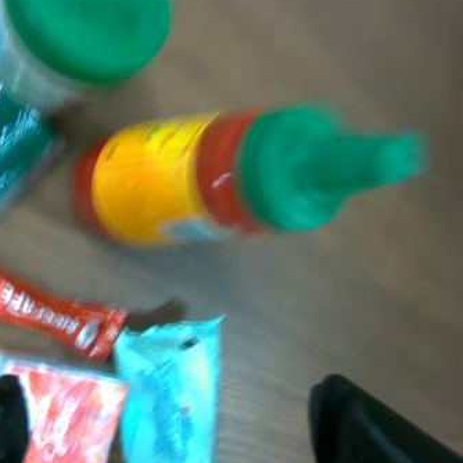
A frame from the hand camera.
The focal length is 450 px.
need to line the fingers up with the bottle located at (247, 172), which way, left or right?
Right
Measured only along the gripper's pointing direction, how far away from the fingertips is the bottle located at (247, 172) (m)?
0.070 m
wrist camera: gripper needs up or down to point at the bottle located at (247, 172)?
Up
